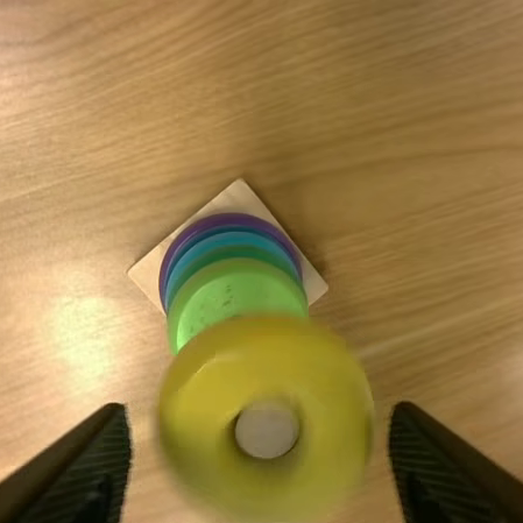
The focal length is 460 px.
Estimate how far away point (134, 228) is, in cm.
26.8
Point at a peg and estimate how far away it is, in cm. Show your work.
Location: (267, 429)
Edges: (234, 429), (298, 429)
Size in the image = 298 − 234 = 64 px
Real size ≈ 1.4 cm
Depth = focal length × real size / size in the image = 460 × 1.4 / 64 = 10.1 cm
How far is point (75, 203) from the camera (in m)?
0.262
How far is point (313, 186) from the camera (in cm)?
27.6
